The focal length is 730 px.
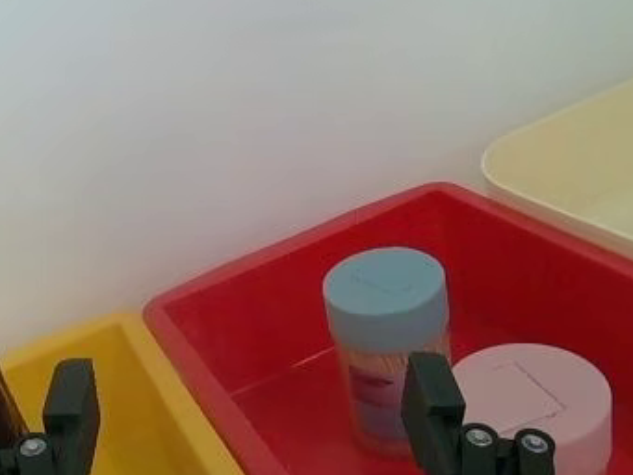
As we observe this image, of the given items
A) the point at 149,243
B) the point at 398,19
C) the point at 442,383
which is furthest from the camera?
the point at 398,19

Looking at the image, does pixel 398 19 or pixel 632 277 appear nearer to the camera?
pixel 632 277

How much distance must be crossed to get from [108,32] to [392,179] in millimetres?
195

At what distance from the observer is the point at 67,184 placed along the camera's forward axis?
1.138 feet

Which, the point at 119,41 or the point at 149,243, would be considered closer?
the point at 119,41

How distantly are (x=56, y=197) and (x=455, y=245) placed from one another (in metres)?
0.21

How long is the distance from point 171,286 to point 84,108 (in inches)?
4.24

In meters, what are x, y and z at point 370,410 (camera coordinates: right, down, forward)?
(0.023, 0.076, 0.318)

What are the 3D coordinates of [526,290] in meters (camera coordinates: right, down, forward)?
(0.101, 0.026, 0.369)

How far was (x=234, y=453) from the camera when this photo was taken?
259 mm

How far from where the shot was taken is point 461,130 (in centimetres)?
47.4

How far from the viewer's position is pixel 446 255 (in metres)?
0.42

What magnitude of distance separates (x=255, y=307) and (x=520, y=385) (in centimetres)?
17.0

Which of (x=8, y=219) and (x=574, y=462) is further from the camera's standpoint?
(x=8, y=219)

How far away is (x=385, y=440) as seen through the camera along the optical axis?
32.4 centimetres

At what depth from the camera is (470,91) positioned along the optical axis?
1.530 feet

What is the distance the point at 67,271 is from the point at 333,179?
16.2 cm

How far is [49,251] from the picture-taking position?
1.151ft

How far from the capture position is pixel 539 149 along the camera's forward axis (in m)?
0.46

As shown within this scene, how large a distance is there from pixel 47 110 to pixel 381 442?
0.21 m

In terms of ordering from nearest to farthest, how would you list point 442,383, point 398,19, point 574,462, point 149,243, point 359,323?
point 442,383 → point 574,462 → point 359,323 → point 149,243 → point 398,19

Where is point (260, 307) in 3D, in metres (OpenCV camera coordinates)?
(-0.029, 0.036, 0.374)

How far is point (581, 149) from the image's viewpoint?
18.97 inches
